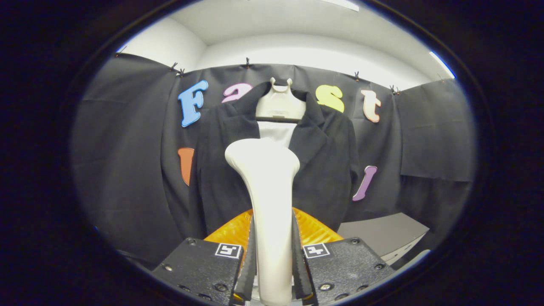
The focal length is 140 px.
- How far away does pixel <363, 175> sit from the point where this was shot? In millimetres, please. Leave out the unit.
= 802
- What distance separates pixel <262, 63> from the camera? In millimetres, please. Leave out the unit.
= 758
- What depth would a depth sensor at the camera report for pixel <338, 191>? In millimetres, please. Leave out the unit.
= 305
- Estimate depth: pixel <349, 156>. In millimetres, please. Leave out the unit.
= 318
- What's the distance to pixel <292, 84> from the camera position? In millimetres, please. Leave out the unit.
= 748
